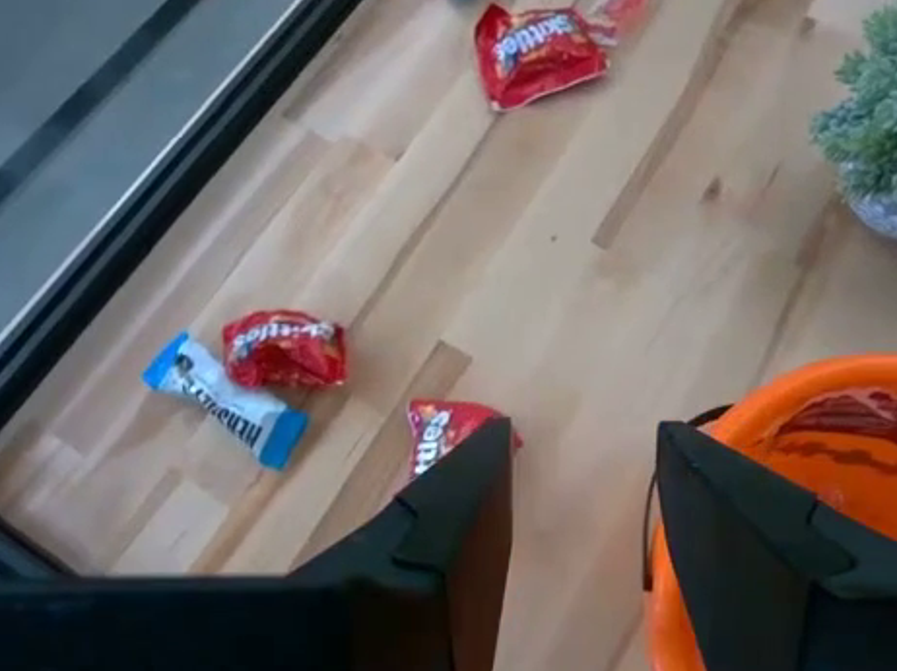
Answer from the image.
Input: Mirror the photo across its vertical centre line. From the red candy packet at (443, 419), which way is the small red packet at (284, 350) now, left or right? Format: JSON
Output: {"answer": "right"}
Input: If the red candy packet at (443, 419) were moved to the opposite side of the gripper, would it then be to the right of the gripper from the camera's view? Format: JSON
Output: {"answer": "yes"}
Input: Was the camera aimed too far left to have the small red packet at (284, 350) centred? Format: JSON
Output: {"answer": "no"}
